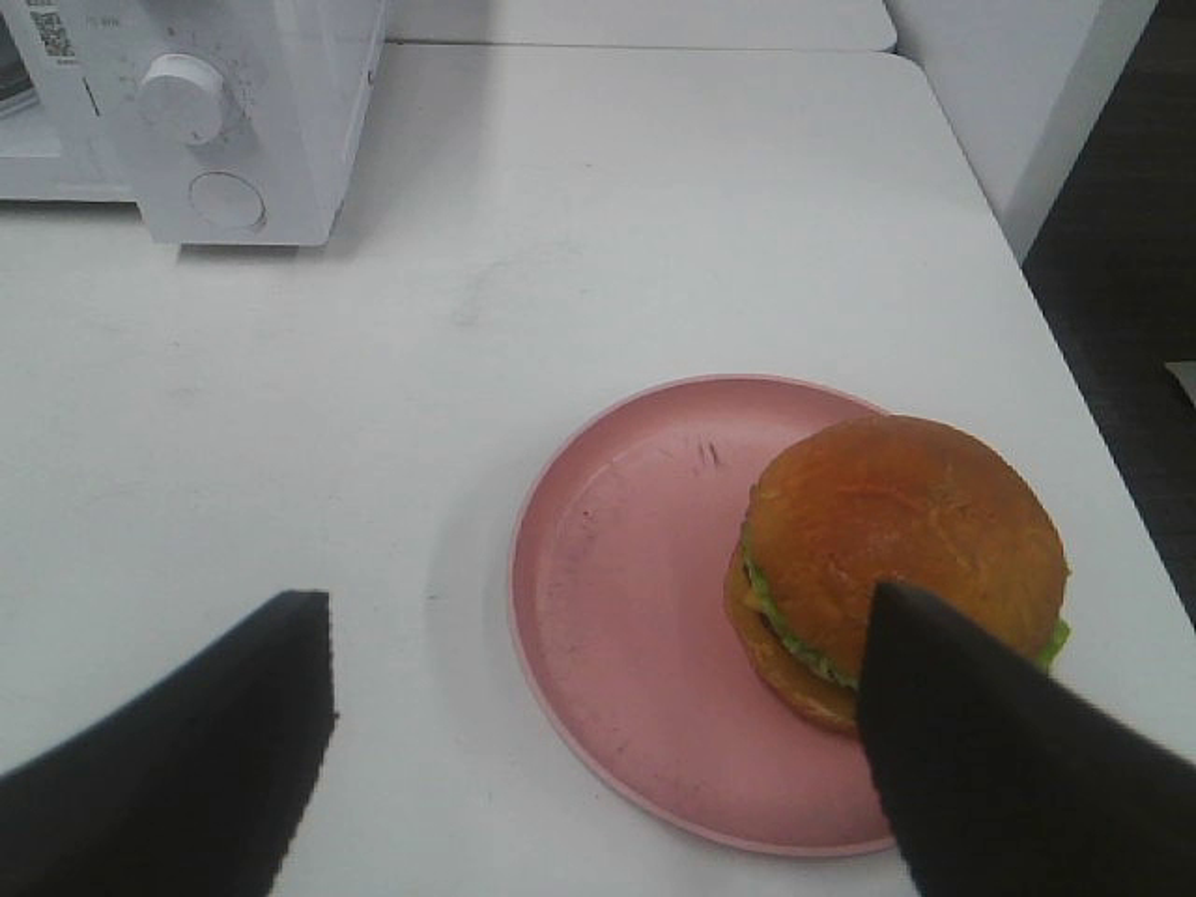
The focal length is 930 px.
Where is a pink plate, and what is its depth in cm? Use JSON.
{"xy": [626, 578], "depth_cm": 39.7}
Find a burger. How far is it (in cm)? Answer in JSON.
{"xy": [896, 535], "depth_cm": 30.5}
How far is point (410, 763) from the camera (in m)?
0.35
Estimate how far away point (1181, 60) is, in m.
2.26
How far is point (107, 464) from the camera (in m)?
0.43
